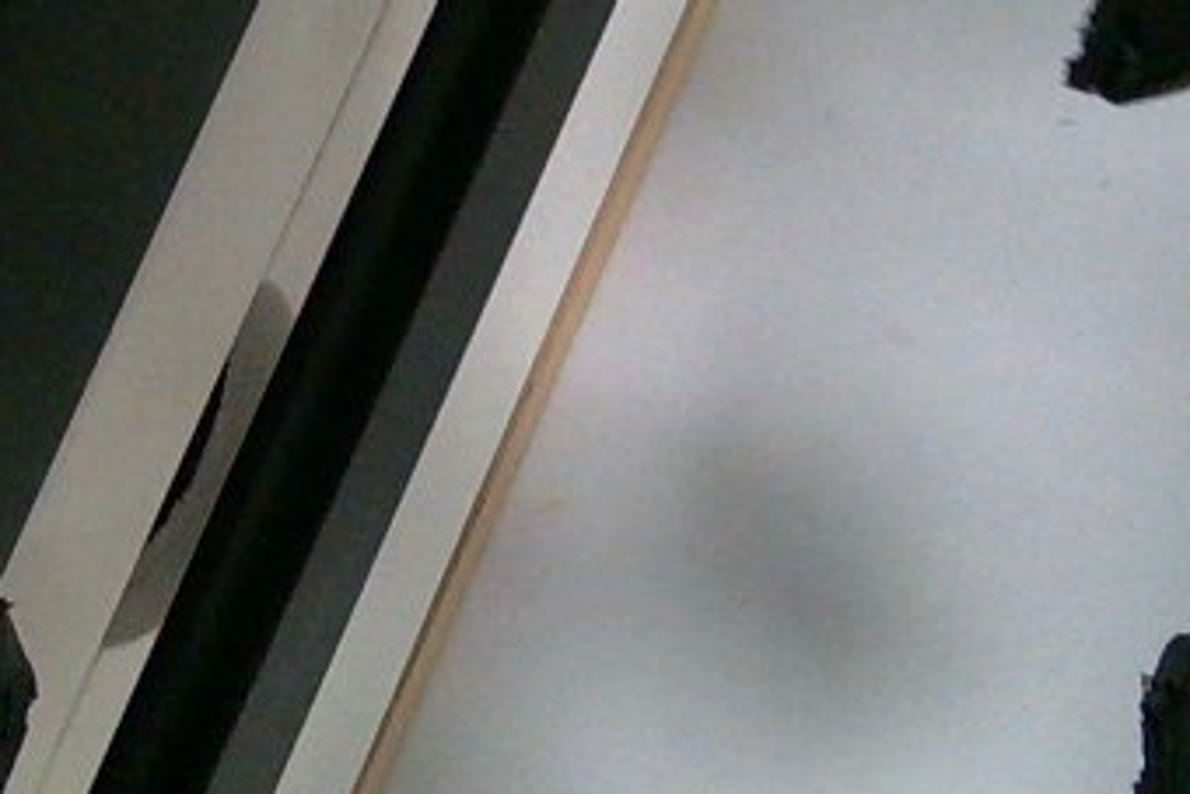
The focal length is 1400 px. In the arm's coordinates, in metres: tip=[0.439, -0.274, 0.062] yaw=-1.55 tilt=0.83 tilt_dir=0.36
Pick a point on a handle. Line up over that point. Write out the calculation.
Handle: pixel (369, 313)
Going straight down, the gripper lands at: (766, 659)
Offset right in the picture ≈ -0.007 m
Offset up in the picture ≈ 0.018 m
Picture right, in the arm's axes = (cos(yaw), sin(yaw)) = (cos(-1.55), sin(-1.55)) = (0.021, -1.000)
Picture up, in the arm's axes = (-sin(yaw), cos(yaw)) = (1.000, 0.021)
Move = offset right × picture right + offset up × picture up = -0.007 × (0.021, -1.000) + 0.018 × (1.000, 0.021) = (0.018, 0.007) m
Target = tip + move = (0.439, -0.274) + (0.018, 0.007) = (0.457, -0.267) m
Distance to move = √(0.018² + 0.007²) = 0.019 m
Already lined up (within 0.02 m)? 0.019 < 0.02, so yes
